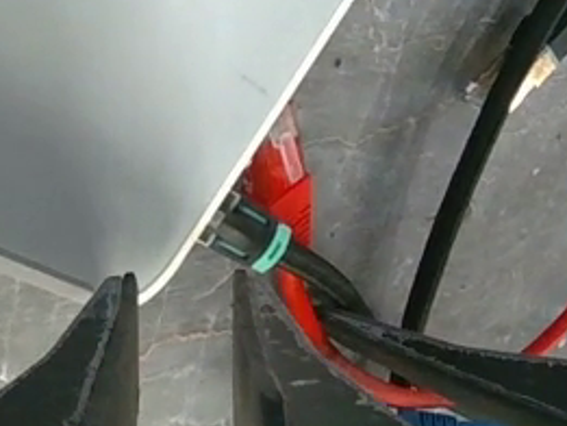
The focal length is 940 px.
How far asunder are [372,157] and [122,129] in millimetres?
117

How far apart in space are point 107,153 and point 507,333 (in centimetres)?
26.7

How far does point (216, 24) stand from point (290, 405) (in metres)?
0.060

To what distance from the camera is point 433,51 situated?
0.774 feet

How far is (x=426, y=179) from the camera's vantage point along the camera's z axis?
265mm

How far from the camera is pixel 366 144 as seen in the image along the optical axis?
234 millimetres

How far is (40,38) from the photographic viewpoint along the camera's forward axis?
0.382 ft

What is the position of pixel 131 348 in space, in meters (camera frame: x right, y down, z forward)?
(-0.020, 0.017, 0.121)

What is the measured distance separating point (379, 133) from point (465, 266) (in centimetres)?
9.2

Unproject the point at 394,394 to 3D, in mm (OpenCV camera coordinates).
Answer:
(30, 50, 264)

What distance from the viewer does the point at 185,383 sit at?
22.7 centimetres

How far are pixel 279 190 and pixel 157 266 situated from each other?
0.183 feet

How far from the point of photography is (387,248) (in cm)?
26.9

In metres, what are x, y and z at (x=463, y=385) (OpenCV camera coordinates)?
(0.041, 0.039, 0.222)

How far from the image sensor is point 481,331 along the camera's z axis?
35.1cm

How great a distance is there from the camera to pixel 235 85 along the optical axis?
140 millimetres

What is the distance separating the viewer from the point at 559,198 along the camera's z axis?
34.4 centimetres

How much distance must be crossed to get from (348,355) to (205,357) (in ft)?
0.151
